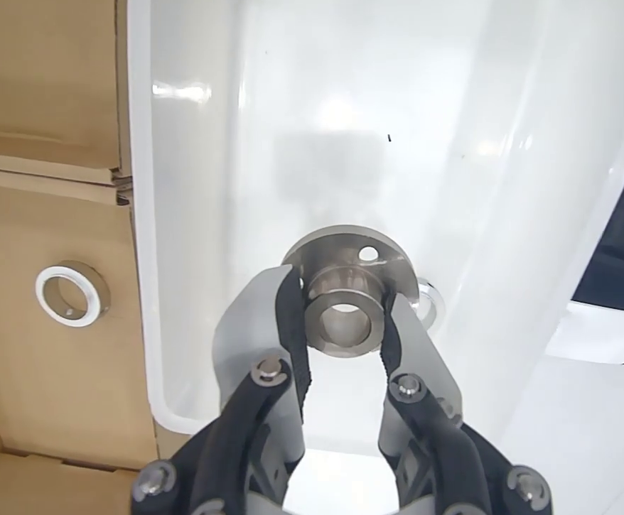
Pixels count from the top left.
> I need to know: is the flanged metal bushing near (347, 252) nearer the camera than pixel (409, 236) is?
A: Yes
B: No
A
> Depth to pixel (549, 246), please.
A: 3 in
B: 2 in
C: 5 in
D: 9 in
D
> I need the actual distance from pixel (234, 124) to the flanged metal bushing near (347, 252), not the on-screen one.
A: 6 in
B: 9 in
A
